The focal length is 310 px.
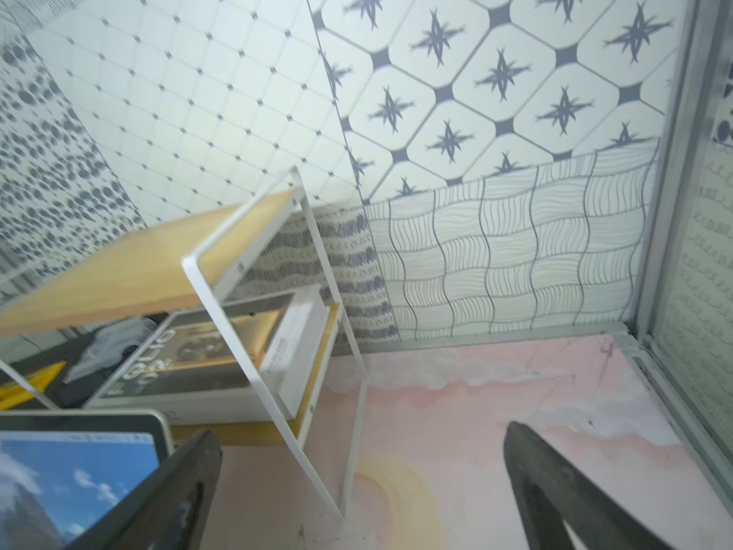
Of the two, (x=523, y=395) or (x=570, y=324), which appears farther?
(x=570, y=324)

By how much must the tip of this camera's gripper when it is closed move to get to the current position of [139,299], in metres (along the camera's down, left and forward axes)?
(-0.031, 0.171, 0.134)

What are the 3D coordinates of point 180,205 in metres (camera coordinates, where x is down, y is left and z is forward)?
(-0.114, 0.325, 0.526)

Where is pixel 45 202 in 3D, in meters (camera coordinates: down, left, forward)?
(-0.130, 0.616, 0.570)

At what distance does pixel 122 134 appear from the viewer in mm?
473

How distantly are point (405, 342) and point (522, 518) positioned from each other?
518 mm

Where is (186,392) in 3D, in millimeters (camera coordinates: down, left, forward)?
(120, 199, 336)

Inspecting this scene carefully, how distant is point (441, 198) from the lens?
454 millimetres

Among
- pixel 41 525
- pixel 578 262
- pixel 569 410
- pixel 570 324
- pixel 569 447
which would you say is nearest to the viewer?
pixel 41 525

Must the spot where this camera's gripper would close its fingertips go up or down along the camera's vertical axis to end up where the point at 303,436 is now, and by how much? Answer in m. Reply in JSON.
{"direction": "down", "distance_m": 0.100}

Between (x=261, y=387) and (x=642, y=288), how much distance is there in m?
0.550

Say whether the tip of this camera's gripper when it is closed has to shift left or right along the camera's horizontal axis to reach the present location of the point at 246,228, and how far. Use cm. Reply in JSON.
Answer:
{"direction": "left", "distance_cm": 11.4}

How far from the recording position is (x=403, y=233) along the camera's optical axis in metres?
0.490

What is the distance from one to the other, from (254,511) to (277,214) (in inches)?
14.97

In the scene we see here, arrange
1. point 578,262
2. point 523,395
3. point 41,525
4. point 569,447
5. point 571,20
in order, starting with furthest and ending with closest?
point 578,262, point 523,395, point 569,447, point 571,20, point 41,525

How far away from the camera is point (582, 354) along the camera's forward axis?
0.474 m

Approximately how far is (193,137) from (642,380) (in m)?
0.712

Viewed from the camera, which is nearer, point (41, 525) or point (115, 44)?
point (41, 525)

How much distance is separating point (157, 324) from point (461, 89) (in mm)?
616

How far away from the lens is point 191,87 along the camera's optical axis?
42.1 centimetres

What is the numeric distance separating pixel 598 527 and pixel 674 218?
504 millimetres

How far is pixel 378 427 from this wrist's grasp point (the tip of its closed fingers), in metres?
0.408

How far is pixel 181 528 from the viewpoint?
81mm

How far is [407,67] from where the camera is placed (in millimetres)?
371

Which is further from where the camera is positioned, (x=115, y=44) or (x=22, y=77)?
(x=22, y=77)

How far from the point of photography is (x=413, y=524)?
1.192ft

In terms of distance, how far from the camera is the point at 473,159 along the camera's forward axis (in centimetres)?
42.1
